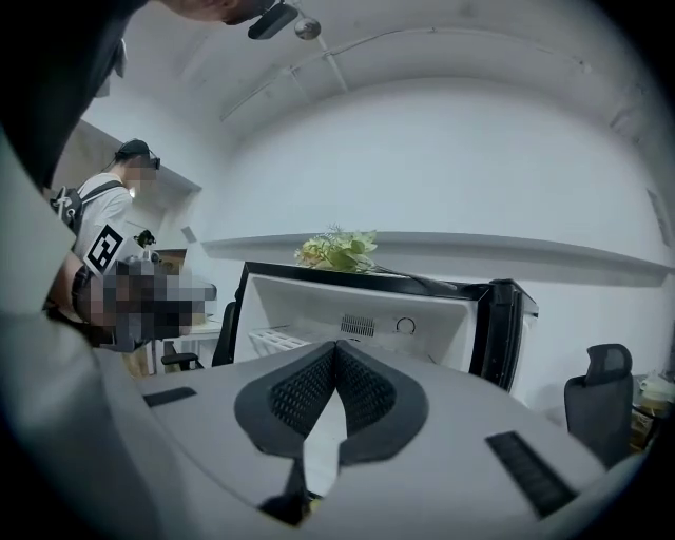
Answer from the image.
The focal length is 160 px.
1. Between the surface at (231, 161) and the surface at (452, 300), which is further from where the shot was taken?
surface at (231, 161)
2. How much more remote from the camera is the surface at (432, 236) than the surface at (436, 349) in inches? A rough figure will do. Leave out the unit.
17
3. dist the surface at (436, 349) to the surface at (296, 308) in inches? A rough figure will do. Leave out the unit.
14
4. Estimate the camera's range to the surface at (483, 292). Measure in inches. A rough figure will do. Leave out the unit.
6
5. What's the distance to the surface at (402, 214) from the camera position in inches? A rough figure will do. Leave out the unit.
29
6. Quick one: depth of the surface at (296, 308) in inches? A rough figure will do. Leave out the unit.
18
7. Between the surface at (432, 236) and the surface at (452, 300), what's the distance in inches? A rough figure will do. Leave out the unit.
24
